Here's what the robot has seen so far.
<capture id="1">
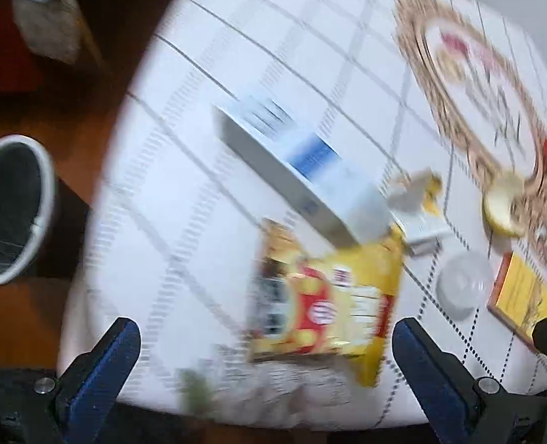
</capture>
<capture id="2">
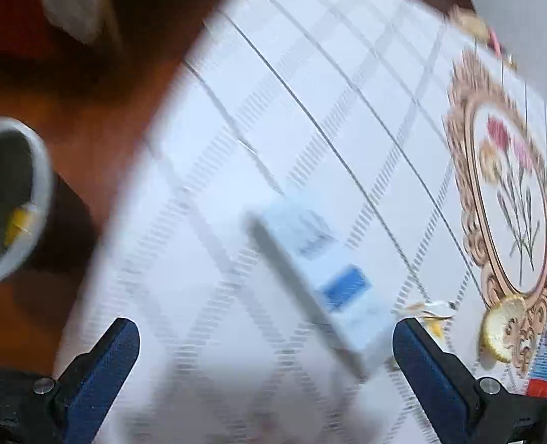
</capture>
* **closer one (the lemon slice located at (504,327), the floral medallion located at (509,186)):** lemon slice
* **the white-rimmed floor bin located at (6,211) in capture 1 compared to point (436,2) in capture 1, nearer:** point (436,2) in capture 1
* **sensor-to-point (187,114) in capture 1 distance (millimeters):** 207
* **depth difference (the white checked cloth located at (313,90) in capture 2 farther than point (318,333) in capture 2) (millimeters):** 34
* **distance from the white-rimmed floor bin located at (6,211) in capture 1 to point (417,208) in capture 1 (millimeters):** 661
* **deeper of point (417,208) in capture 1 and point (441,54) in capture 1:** point (441,54) in capture 1
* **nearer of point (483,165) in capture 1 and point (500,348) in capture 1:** point (500,348) in capture 1
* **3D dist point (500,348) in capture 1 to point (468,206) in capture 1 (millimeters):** 121
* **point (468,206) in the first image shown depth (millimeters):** 213
